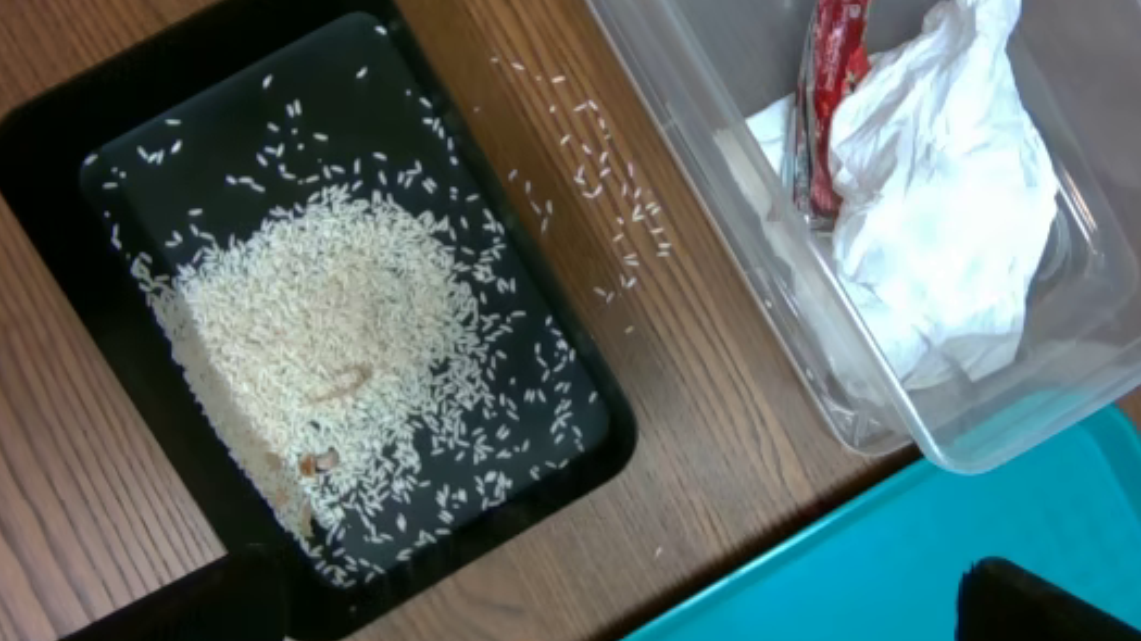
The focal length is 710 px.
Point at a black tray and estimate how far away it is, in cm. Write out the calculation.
Pixel: (311, 22)
Endpoints: (161, 36), (472, 559)
Span in pixels = sqrt((472 - 161)**2 + (559 - 36)**2) = 608 px
Physical span ~ 28.7 cm
Depth = focal length * physical span / span in pixels = 710 * 28.7 / 608 = 33.5 cm
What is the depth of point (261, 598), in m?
0.09
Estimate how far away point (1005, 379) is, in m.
0.35
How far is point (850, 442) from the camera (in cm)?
36.8
